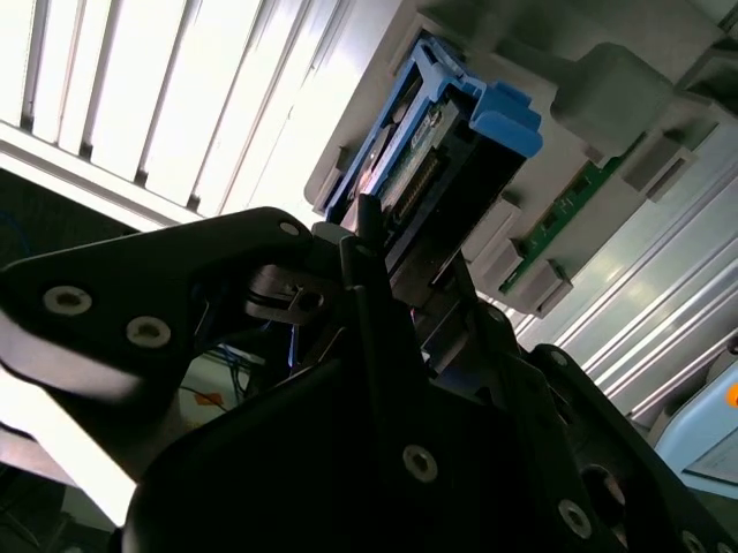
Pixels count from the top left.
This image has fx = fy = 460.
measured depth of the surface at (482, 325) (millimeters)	119
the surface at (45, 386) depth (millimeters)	66
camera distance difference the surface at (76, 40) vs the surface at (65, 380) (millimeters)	216
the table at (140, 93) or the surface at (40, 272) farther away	table at (140, 93)
